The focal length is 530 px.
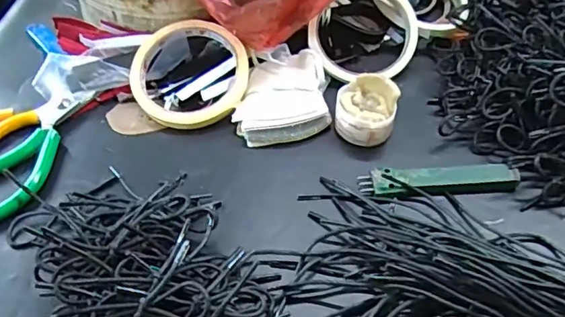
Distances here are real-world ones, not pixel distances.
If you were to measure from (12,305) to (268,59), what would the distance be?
25.6 cm

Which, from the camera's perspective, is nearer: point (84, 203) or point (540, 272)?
point (540, 272)

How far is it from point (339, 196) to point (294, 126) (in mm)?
67

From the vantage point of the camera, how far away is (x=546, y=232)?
0.35 meters

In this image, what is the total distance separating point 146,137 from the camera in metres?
0.41

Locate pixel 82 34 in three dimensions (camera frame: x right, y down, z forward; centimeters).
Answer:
(-17.8, -11.0, 47.4)

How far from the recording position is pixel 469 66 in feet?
1.46

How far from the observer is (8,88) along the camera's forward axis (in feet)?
1.49

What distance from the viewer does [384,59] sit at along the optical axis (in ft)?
1.54

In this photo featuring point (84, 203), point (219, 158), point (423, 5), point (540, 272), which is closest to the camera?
point (540, 272)

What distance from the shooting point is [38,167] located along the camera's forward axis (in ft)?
1.25

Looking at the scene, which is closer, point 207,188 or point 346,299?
point 346,299

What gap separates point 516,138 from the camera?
0.40 m

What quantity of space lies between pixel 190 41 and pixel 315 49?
0.10m

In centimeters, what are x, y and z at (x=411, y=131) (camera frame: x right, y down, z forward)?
(10.3, -2.1, 42.2)

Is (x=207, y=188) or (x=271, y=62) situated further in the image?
(x=271, y=62)

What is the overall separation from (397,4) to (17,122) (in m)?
0.32

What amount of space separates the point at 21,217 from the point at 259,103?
18.6 cm

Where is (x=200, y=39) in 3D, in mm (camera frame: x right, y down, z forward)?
(-68, -99, 442)

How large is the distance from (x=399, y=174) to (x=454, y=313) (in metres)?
0.11

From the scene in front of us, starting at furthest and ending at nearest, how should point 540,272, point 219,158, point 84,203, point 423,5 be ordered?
point 423,5
point 219,158
point 84,203
point 540,272

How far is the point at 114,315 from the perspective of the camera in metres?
0.29

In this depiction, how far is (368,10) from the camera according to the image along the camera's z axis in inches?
18.75
